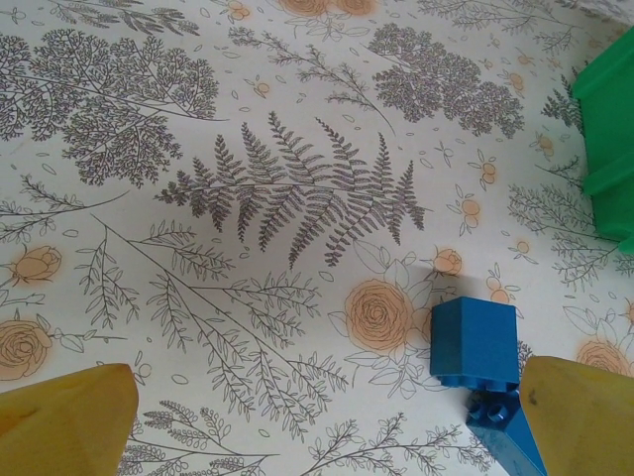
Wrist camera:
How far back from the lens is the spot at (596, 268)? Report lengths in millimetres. 260 millimetres.
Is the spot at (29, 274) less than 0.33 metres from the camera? Yes.
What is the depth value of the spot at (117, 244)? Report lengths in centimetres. 19.7 centimetres.
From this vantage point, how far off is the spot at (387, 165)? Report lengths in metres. 0.251 metres.
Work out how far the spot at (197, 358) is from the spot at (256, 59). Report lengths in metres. 0.193 metres.
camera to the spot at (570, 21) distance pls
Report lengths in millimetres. 351 millimetres.
